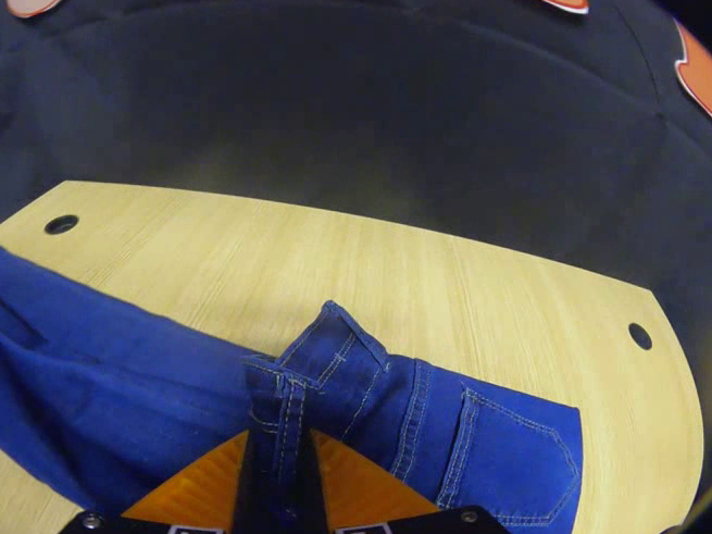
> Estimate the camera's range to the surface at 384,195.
48 centimetres
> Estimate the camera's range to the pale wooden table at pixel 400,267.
44 centimetres
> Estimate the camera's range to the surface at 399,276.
43 centimetres
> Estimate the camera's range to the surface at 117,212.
44 centimetres
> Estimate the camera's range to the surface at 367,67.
34 centimetres
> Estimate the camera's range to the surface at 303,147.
44 centimetres
